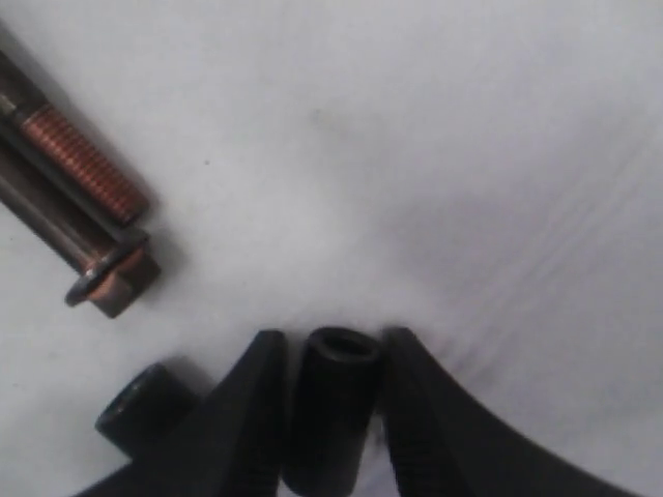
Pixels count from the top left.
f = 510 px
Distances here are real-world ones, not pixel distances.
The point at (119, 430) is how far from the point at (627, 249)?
121 millimetres
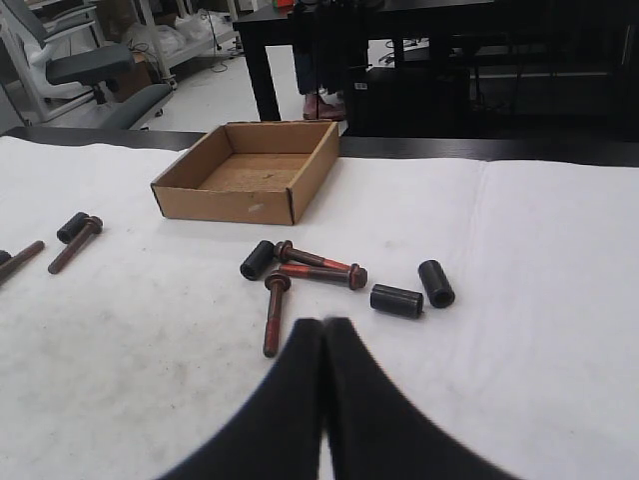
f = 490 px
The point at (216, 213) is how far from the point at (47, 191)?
272 millimetres
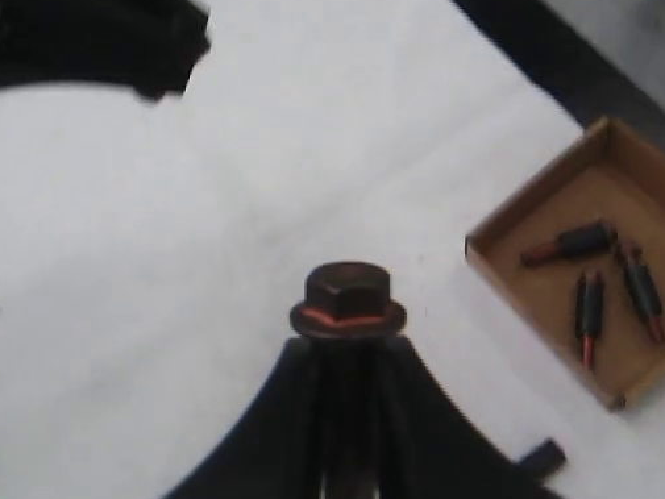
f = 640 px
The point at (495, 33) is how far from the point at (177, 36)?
449 millimetres
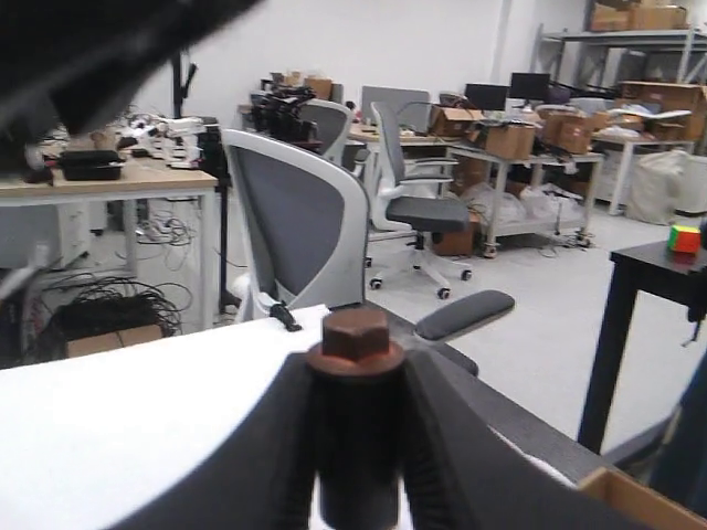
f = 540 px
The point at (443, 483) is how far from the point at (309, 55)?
5602 millimetres
